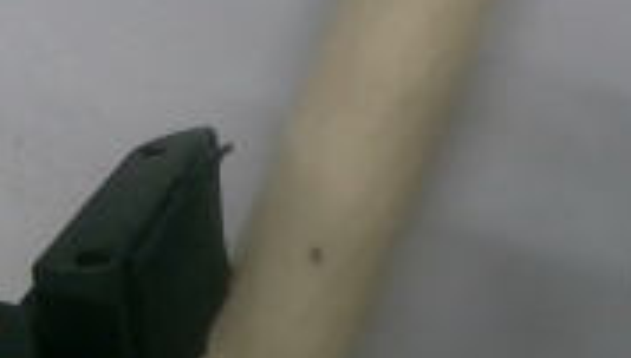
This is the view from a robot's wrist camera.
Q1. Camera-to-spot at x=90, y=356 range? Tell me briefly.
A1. Close to 6.9 cm.

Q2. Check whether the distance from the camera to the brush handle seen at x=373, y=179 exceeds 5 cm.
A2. Yes.

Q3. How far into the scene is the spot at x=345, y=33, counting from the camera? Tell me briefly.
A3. Depth: 11.4 cm.

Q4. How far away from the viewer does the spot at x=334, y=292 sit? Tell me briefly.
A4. Looks like 11.1 cm.

